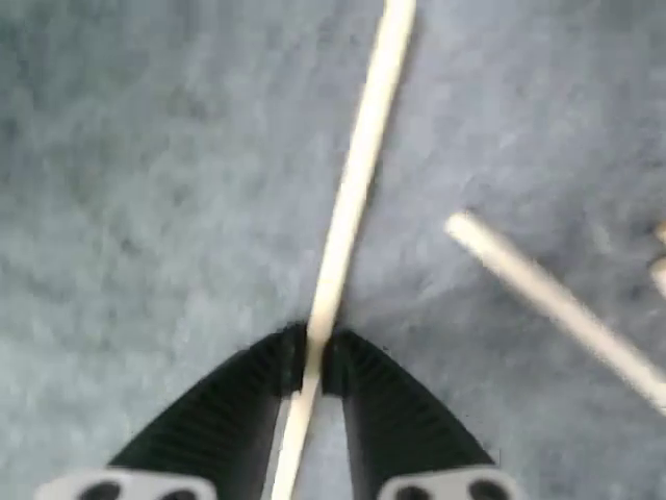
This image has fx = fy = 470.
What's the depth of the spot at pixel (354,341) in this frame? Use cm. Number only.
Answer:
12.1
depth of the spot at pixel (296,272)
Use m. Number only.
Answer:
0.116
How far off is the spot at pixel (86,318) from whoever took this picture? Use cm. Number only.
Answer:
12.3
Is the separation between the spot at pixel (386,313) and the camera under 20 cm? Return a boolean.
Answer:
True
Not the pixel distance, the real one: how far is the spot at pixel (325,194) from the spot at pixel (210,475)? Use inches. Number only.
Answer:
2.4
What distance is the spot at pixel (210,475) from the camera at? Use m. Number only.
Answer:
0.079
